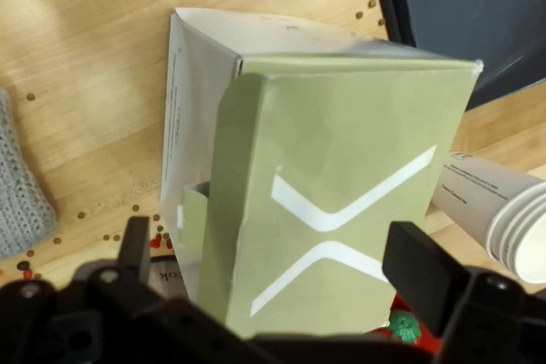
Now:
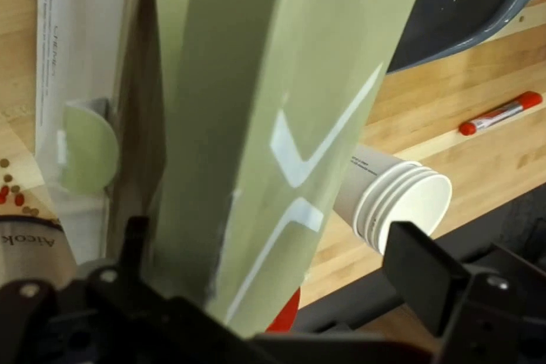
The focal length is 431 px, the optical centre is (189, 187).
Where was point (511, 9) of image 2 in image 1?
out of view
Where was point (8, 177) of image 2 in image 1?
[160, 228]
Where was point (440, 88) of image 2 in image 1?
out of view
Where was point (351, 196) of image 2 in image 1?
[481, 219]
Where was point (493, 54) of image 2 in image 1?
out of view
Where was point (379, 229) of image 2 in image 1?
[514, 255]
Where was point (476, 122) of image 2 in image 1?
out of view
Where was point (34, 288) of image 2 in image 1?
on the gripper
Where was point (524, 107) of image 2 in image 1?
out of view
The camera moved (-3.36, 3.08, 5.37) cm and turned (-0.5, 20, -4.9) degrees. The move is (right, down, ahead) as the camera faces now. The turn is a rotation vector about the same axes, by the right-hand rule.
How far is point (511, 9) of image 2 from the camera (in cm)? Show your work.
Same point in image 1: out of view, so can't triangulate
Estimated depth ≈ 33.9 cm
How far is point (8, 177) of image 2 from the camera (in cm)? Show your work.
Same point in image 1: (160, 228)
Lens distortion: small
With the camera's turn undone = (160, 228) rotated by (0.5, -20, 4.9) degrees = (-5, 218)
Shift in y = 218 - 177 = 41 px
Pixels from centre = 218 - 187 = 31 px
Depth = (focal length * move down - pixels from centre * move ahead) / shift = (431 * 3.08 - 31 * 5.37) / 41 = (1327.48 - 166.47) / 41 = 1161.01 / 41 = 28.3 cm
